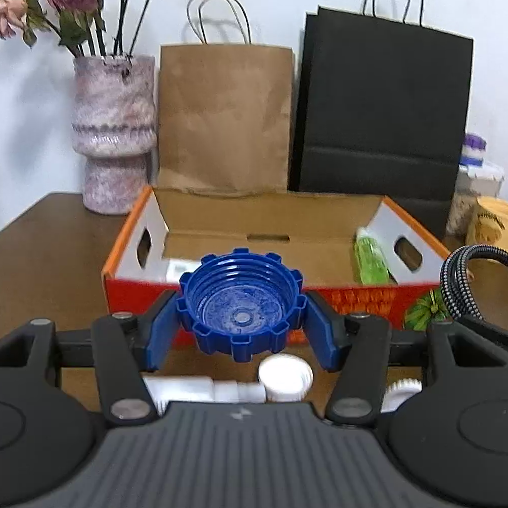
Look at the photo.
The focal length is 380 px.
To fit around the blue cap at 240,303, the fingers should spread 4.8 cm.
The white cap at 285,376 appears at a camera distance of 26.4 cm.
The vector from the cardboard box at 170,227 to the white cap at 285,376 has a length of 29.2 cm.
